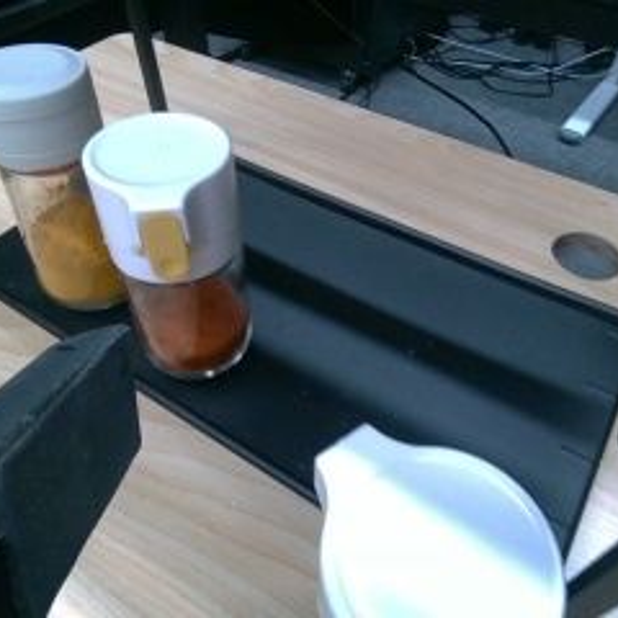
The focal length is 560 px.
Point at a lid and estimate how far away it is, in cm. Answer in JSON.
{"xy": [158, 155], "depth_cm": 22.5}
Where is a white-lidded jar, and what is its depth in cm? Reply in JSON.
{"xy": [21, 83], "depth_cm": 24.0}
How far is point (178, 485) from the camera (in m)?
0.282
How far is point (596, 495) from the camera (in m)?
0.280
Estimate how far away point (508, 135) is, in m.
1.629
